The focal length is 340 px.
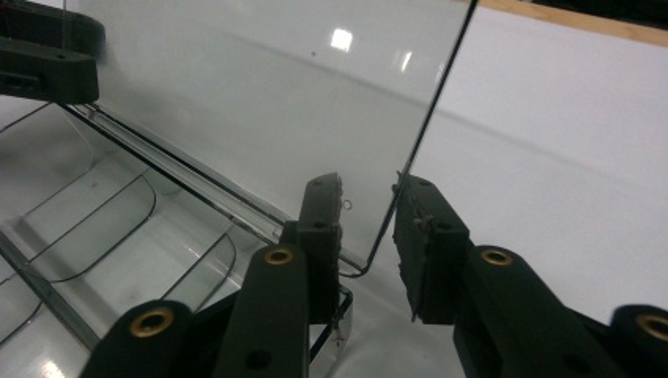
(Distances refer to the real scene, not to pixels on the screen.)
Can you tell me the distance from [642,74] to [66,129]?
1.270 ft

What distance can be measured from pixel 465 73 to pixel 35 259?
0.903ft

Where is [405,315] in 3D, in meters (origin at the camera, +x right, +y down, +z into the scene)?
(0.030, 0.053, 0.142)

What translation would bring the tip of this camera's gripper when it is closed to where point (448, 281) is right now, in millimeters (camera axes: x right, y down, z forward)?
(16, 14, -37)

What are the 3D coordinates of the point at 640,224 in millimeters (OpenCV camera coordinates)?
(146, 17, 162)

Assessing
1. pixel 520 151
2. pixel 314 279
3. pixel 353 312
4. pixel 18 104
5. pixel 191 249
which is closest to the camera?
pixel 314 279

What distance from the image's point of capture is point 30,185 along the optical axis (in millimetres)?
198

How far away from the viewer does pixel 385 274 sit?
15.4 cm

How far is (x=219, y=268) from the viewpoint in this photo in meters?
0.157

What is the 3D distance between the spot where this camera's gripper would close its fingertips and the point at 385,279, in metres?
0.054

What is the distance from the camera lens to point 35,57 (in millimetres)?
137

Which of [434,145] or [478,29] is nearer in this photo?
[434,145]

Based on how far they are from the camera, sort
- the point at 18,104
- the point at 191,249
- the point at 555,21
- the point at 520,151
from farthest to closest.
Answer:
1. the point at 555,21
2. the point at 18,104
3. the point at 520,151
4. the point at 191,249

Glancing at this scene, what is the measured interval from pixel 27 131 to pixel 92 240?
0.121m

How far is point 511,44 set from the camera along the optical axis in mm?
259

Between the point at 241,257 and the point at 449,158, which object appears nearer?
the point at 241,257

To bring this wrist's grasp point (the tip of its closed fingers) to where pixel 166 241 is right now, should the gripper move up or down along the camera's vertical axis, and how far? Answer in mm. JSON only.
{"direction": "down", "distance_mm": 20}

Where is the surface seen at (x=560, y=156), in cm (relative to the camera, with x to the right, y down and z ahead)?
(12.6, -1.8, 19.0)

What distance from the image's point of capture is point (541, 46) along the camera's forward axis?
0.255 m

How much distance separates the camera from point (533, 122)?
207 millimetres

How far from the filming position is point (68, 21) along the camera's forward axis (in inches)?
6.46

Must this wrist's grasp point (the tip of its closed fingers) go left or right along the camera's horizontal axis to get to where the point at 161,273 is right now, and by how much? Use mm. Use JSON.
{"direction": "left", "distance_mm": 89}

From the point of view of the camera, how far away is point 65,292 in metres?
0.154

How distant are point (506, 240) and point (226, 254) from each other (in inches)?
5.21

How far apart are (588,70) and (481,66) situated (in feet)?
0.234

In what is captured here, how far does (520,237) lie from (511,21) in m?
0.207

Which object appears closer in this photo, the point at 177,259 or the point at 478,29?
the point at 177,259
